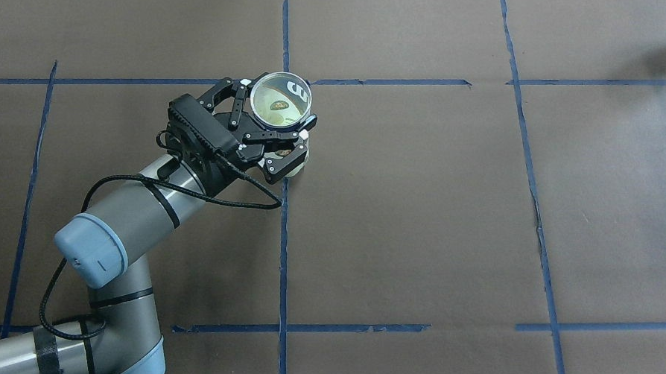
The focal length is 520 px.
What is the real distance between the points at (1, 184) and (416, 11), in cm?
75.8
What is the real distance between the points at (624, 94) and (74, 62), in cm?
95.0
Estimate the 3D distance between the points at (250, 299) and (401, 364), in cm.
23.3
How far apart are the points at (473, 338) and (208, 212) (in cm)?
43.5
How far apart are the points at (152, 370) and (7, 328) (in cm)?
28.4
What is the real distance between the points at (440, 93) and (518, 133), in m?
0.14
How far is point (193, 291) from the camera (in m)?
0.77
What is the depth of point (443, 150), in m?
0.86
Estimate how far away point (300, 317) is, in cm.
76.0
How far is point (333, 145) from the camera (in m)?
0.85
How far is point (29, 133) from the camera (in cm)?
85.8
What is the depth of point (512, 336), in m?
0.76
